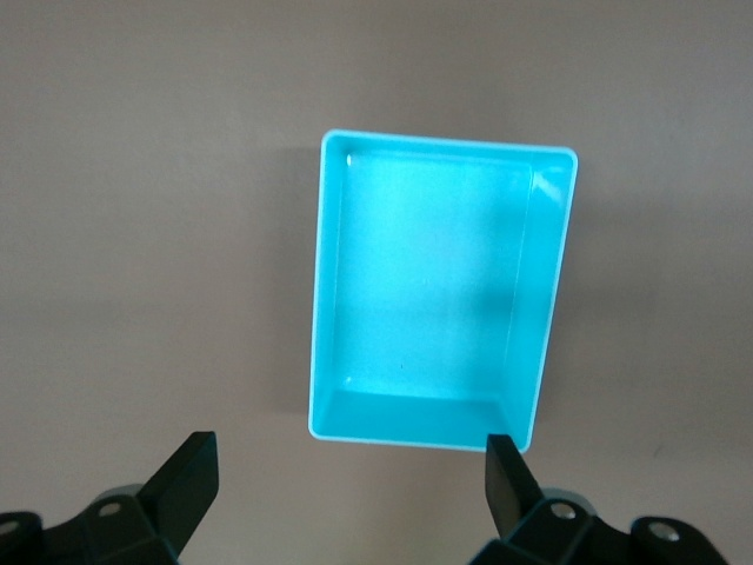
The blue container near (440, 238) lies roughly 0.408 m from the fingertips.
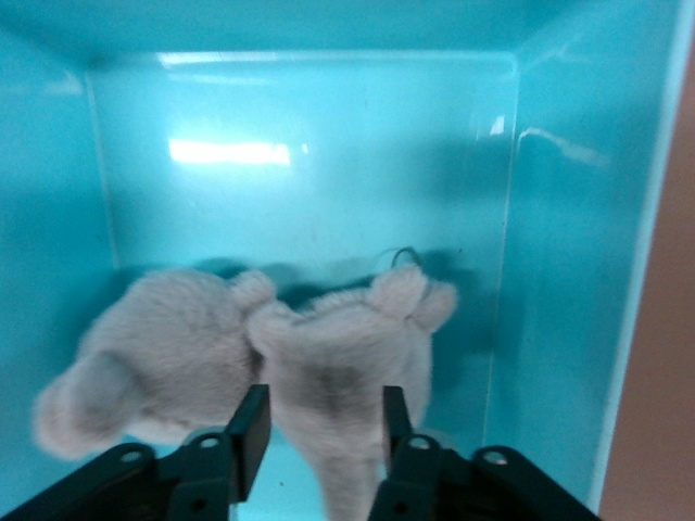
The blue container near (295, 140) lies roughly 0.141 m from the fingertips.
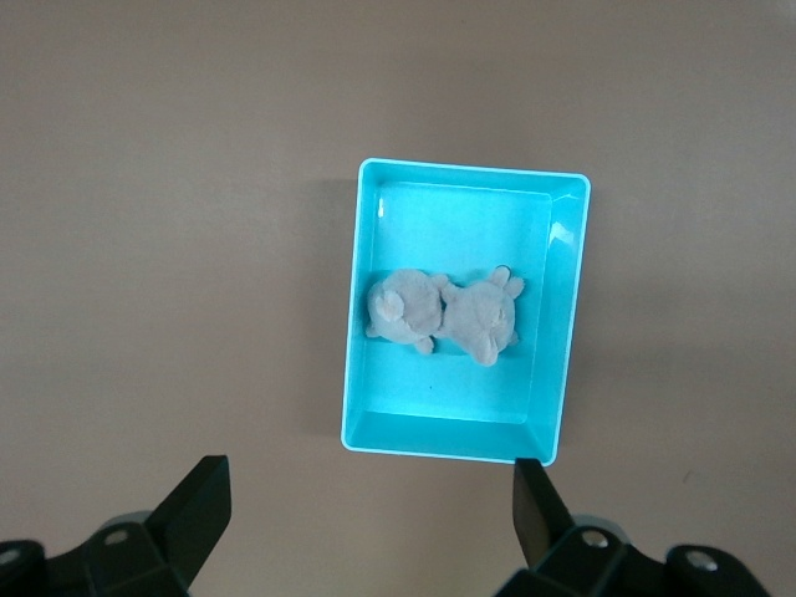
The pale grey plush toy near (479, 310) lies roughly 0.403 m from the fingertips.
